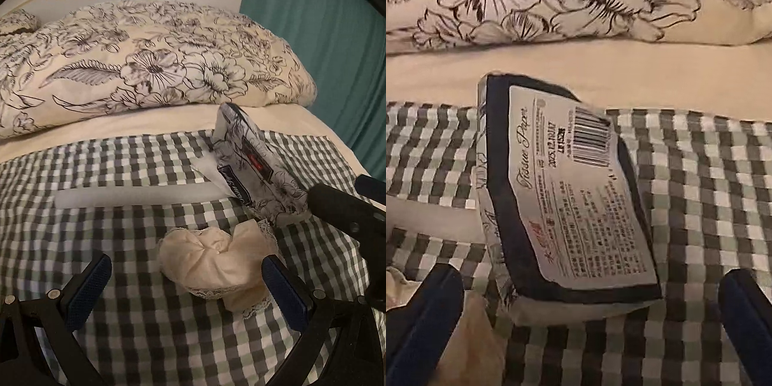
Prompt: Which is further off, the cream sheet at (720, 76) or the floral wrapper at (574, 197)? Answer in a sentence.
Response: The cream sheet is further away.

Prompt: Between the point at (569, 29) and the point at (629, 153), which is at greater depth? Answer in a sentence.
Response: The point at (569, 29) is farther.

Prompt: Depth estimate for the point at (585, 82), please. Tell me briefly.
Response: Looks like 12.2in.

Prompt: What depth would a depth sensor at the camera report for the point at (537, 112)? Tell me briefly.
Response: Estimated at 7.4in.

